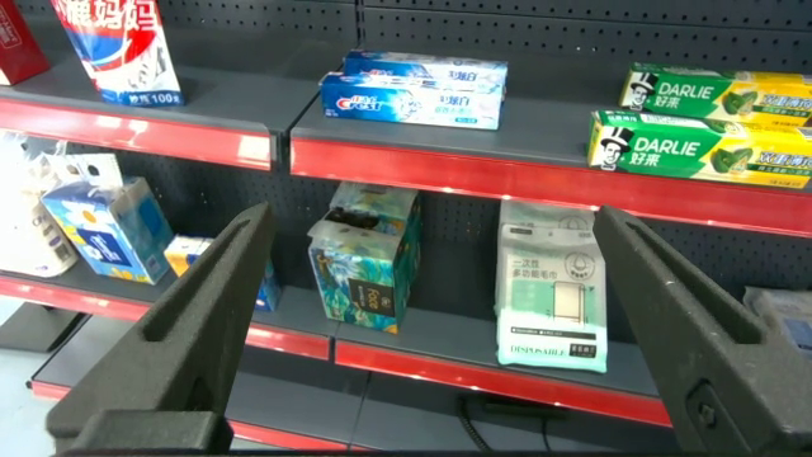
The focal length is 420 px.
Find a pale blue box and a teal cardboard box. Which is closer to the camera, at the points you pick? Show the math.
Pale blue box: pixel (111, 220), depth ≈ 67.6 cm
Teal cardboard box: pixel (364, 246), depth ≈ 60.9 cm
Depths: 60.9 < 67.6
Closer: teal cardboard box
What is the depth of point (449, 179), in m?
0.431
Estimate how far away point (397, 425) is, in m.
0.945
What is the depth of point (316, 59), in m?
0.600
